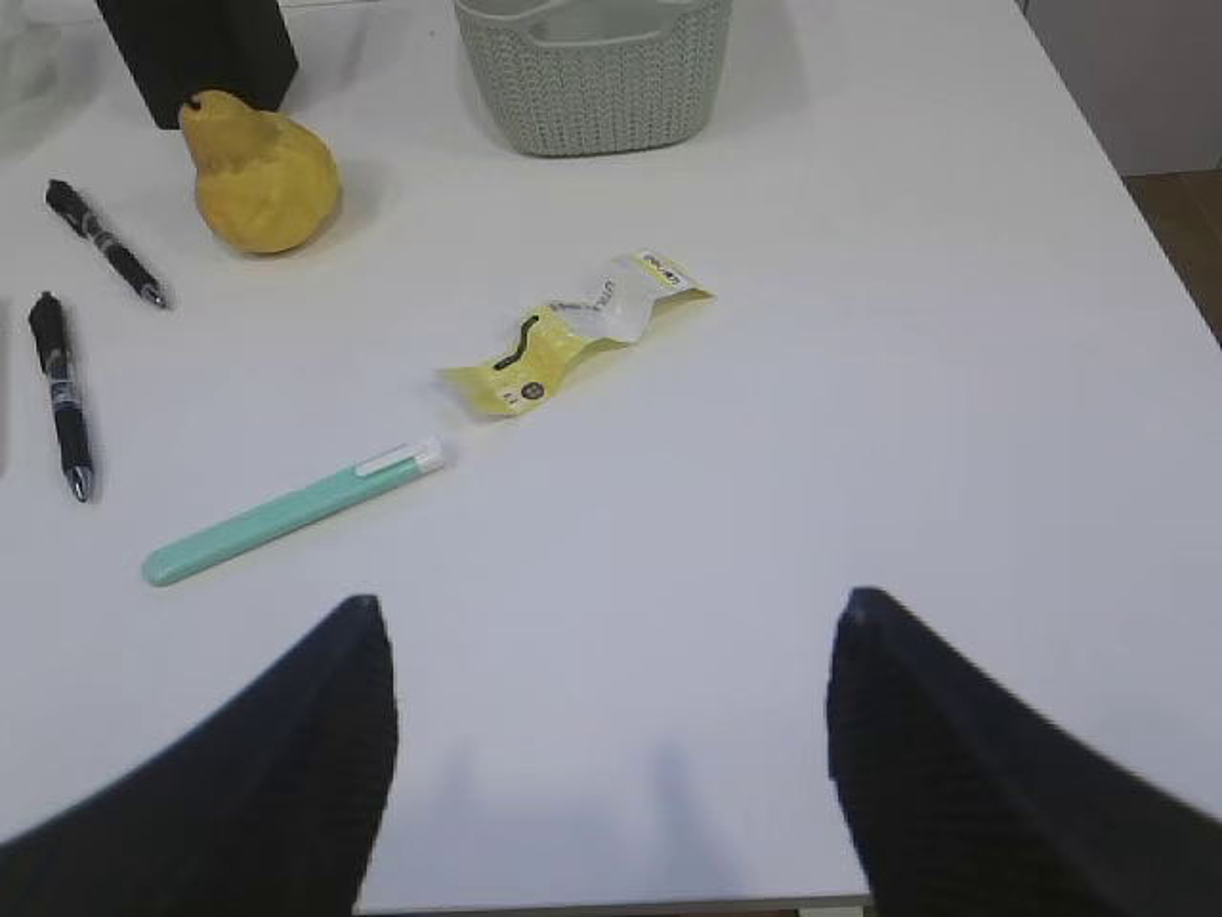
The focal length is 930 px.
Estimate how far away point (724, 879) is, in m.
0.30
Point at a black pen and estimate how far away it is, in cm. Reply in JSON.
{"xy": [48, 314], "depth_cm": 47.5}
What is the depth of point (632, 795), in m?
0.32
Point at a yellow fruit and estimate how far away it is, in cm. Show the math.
Location: (270, 176)
Edges: (250, 108), (281, 250)
Apparent size = √((281 − 250)² + (250 − 108)²) = 145 px
Physical size ≈ 7.0 cm
Distance = focal length × physical size ÷ apparent size = 930 × 7.0 ÷ 145 = 44.9 cm
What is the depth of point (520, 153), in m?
0.55
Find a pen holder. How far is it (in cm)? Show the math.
Location: (184, 46)
Edges: (128, 63), (296, 63)
Apparent size = 296 − 128 = 168 px
Physical size ≈ 9.9 cm
Distance = focal length × physical size ÷ apparent size = 930 × 9.9 ÷ 168 = 54.8 cm
